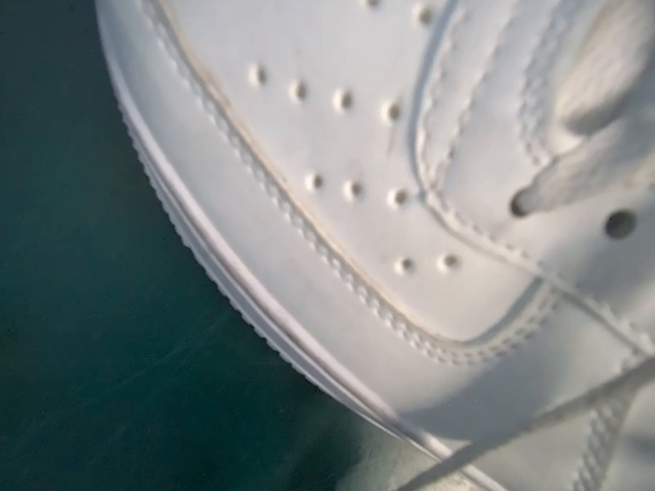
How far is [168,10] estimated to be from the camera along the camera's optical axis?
2.61 inches

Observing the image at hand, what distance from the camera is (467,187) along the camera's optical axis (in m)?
0.059

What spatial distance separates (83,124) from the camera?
0.108 m

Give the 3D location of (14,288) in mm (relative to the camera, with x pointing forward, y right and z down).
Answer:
(101, -85, 11)

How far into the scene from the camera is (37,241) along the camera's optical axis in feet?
0.339

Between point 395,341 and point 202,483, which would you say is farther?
point 202,483

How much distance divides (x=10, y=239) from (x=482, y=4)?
4.76 inches

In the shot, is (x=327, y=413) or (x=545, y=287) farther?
(x=327, y=413)

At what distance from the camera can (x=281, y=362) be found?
0.106 m

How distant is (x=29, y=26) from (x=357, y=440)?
14.1 centimetres

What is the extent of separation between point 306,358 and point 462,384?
0.101 ft

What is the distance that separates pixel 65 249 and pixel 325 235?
3.21 inches

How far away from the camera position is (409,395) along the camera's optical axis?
0.219 feet

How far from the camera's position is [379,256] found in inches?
2.52

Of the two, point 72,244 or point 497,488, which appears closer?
point 497,488

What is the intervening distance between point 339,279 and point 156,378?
69mm

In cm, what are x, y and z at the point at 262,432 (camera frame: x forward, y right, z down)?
(10.3, -1.9, 5.2)

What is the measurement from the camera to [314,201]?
0.065 m

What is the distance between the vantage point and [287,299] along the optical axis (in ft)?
0.230

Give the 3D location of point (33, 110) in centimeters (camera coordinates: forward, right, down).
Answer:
(10.7, -7.9, -3.3)

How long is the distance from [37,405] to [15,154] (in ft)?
0.209
